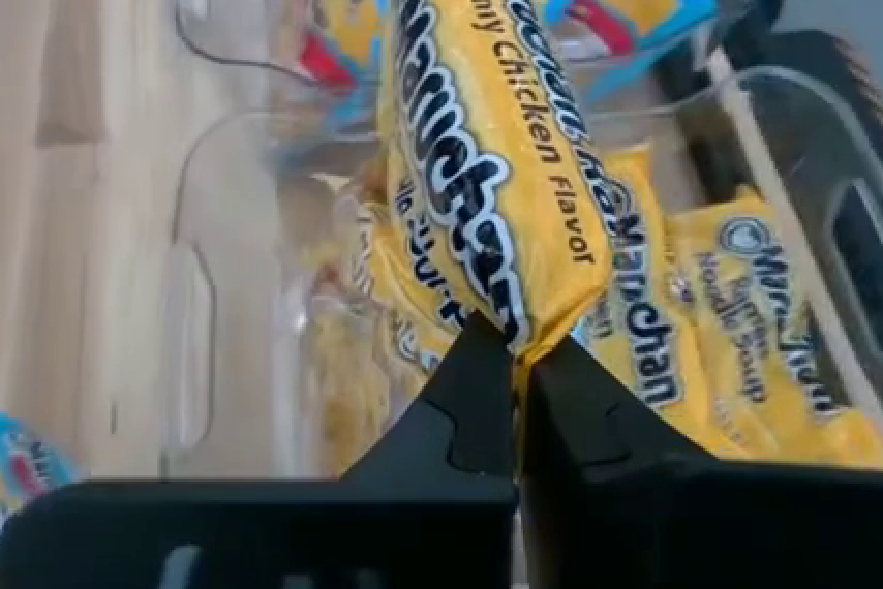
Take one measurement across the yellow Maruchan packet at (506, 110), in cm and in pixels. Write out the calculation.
Real size ≈ 3.2 cm
Opposite edges: (400, 153), (567, 86)
Size in the image = √((567 − 400)² + (153 − 86)²) = 180 px
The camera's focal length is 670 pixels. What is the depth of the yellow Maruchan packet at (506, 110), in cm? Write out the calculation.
Distance = focal length × real size ÷ size in the image = 670 × 3.2 ÷ 180 = 11.9 cm
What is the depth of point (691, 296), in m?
0.263
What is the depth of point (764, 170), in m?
0.316
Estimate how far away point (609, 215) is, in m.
0.105
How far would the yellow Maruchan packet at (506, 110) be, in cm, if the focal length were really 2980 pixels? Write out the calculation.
Distance = focal length × real size ÷ size in the image = 2980 × 3.2 ÷ 180 = 53.0 cm
